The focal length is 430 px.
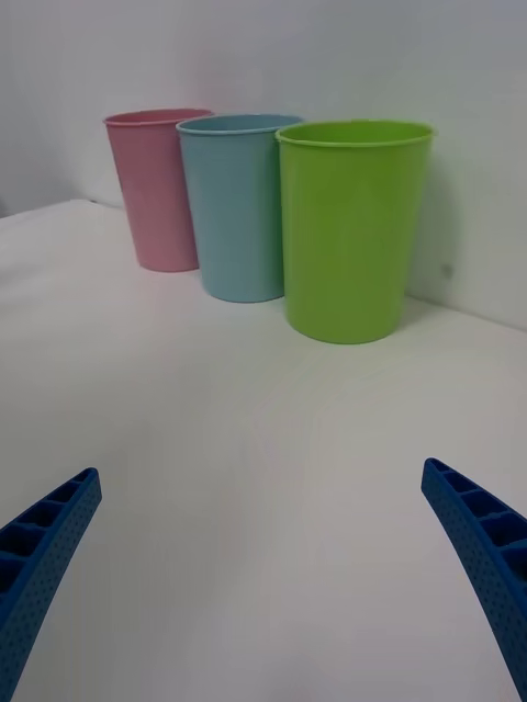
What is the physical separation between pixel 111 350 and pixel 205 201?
0.720 ft

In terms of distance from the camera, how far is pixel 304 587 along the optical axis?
11.14 inches

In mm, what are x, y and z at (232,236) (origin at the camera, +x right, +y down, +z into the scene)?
(-34, -151, 553)

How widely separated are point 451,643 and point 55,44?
3.757 feet

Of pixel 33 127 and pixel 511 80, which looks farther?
pixel 33 127

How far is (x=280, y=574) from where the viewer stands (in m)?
0.29

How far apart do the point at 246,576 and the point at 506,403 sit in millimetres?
301

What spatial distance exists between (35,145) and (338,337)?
3.505 feet

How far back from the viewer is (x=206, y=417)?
421 mm

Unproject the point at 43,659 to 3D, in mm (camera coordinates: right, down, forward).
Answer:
(-129, 182, 254)

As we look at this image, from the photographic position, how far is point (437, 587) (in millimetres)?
279

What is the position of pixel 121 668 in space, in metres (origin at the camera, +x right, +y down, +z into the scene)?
(-0.080, 0.184, 0.249)

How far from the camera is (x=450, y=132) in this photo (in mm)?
478

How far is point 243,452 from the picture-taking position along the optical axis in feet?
1.25

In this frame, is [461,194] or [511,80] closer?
[511,80]

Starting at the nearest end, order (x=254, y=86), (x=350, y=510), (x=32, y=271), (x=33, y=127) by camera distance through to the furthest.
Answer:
(x=350, y=510) < (x=254, y=86) < (x=32, y=271) < (x=33, y=127)

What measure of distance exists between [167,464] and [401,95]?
0.48 meters

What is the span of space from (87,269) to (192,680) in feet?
2.11

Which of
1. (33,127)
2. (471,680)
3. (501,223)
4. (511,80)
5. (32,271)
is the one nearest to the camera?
(471,680)

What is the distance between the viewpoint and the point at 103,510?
0.34 m

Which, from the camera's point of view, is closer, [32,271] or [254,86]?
[254,86]

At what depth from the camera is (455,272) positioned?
21.70 inches

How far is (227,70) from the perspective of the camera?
63.1 cm
